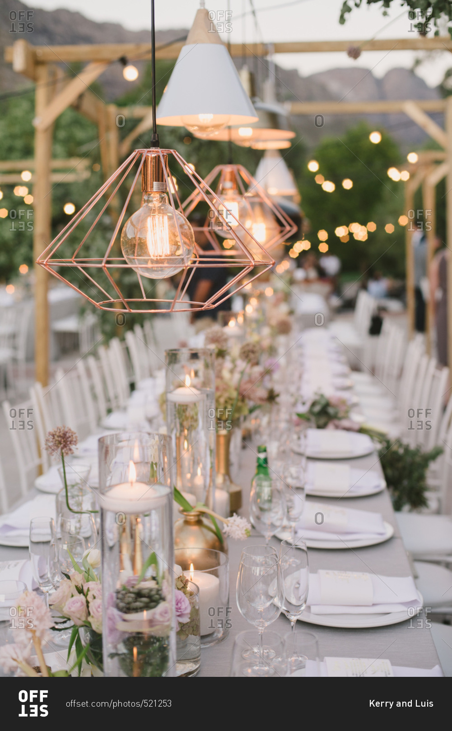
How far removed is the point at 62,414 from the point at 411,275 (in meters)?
5.42

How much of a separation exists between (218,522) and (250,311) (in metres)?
2.61

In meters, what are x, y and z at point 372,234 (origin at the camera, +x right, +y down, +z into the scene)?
(5.95, -5.31, 28.48)

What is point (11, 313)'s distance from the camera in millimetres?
7684

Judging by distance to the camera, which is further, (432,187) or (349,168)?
(349,168)

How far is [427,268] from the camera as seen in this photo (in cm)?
957

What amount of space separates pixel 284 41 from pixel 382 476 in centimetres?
354

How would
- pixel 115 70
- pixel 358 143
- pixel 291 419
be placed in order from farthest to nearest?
1. pixel 358 143
2. pixel 115 70
3. pixel 291 419

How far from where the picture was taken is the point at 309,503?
210 centimetres

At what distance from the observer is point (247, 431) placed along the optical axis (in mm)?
2713

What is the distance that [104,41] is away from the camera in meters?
27.9

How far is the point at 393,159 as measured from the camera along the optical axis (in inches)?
1296

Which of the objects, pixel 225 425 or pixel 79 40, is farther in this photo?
pixel 79 40

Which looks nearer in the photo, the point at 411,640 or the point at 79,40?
the point at 411,640

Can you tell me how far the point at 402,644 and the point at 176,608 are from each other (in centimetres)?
48

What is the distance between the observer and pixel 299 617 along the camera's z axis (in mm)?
1451

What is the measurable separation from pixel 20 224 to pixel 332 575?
199 inches

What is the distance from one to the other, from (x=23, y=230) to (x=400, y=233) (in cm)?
1658

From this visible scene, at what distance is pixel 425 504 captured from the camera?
3.05 metres

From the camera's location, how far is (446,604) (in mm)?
2236

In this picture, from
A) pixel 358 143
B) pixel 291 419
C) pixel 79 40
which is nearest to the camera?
pixel 291 419

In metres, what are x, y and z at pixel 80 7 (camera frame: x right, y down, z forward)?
(-5.01, -12.29, 24.06)

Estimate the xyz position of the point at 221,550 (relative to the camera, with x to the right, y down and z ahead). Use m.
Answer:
(-0.01, 0.42, 1.60)
